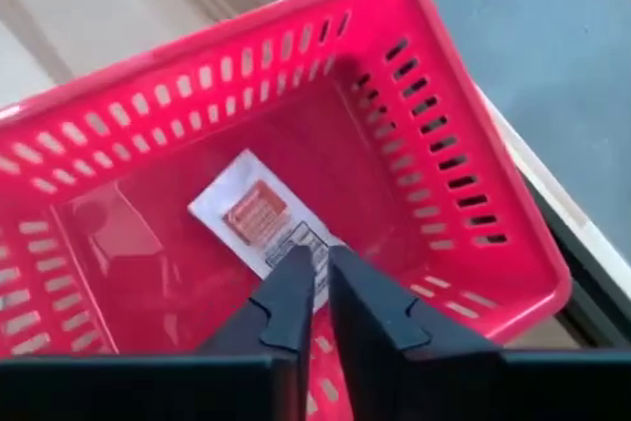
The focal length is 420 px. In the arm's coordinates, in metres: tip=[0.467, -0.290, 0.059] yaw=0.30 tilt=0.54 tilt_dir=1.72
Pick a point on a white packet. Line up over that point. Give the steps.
White packet: at (249, 209)
Going straight down, the gripper lands at: (297, 261)
Offset right in the image ≈ -0.019 m
Offset up in the image ≈ 0.019 m
Image right, in the arm's axes = (cos(yaw), sin(yaw)) = (cos(0.30), sin(0.30)) = (0.955, 0.296)
Image up, in the arm's axes = (-sin(yaw), cos(yaw)) = (-0.296, 0.955)
Move = offset right * image right + offset up * image up = -0.019 * (0.955, 0.296) + 0.019 * (-0.296, 0.955) = (-0.024, 0.013) m
Goal = tip + move = (0.467, -0.290) + (-0.024, 0.013) = (0.443, -0.277) m
Distance to move = sqrt((-0.024)^2 + 0.013^2) = 0.027 m
Lined up already (within 0.02 m)? 0.027 >= 0.02, so no
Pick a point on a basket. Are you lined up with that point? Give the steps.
Basket: at (68, 260)
Going straight down, the gripper lands at: (297, 261)
Offset right in the image ≈ -0.083 m
Offset up in the image ≈ -0.001 m
Image right, in the arm's axes = (cos(yaw), sin(yaw)) = (cos(0.30), sin(0.30)) = (0.955, 0.296)
Image up, in the arm's axes = (-sin(yaw), cos(yaw)) = (-0.296, 0.955)
Move = offset right * image right + offset up * image up = -0.083 * (0.955, 0.296) + (-0.001) * (-0.296, 0.955) = (-0.079, -0.026) m
Goal = tip + move = (0.467, -0.290) + (-0.079, -0.026) = (0.388, -0.316) m
Distance to move = sqrt((-0.079)^2 + (-0.026)^2) = 0.083 m
Lined up (within 0.02 m)? 0.083 >= 0.02, so no
